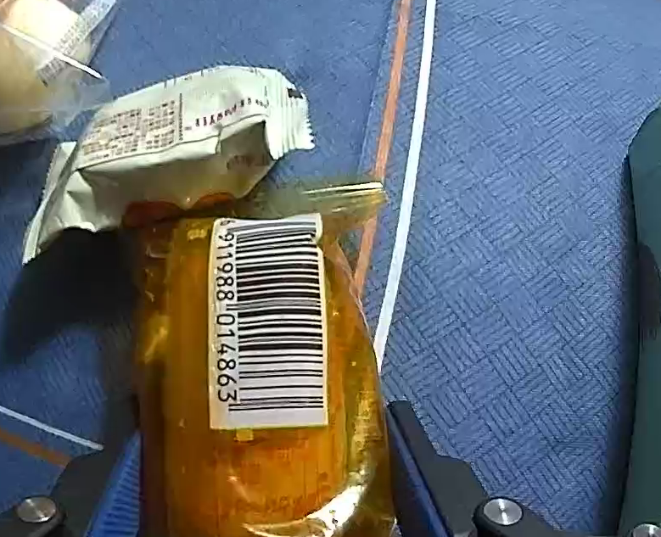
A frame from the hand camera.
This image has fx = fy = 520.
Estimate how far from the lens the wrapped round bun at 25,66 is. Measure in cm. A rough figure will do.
The wrapped round bun at 25,66 appears at a camera distance of 14 cm.
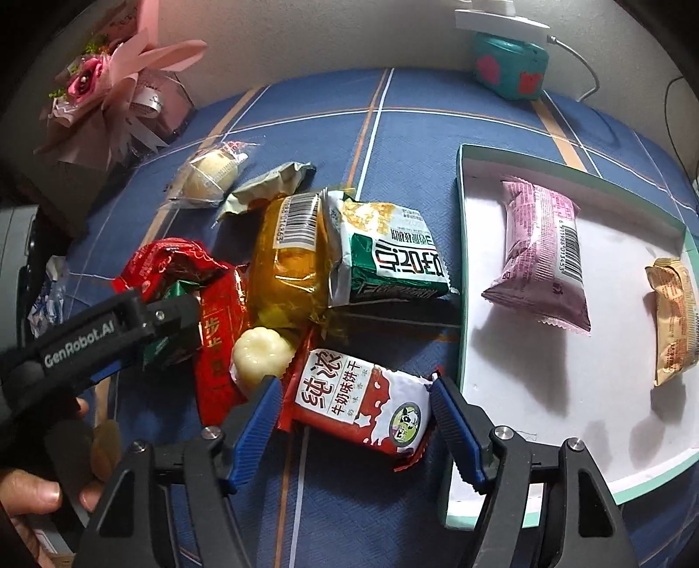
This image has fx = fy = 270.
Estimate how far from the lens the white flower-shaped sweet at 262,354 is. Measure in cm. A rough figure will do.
The white flower-shaped sweet at 262,354 appears at a camera distance of 12 cm.
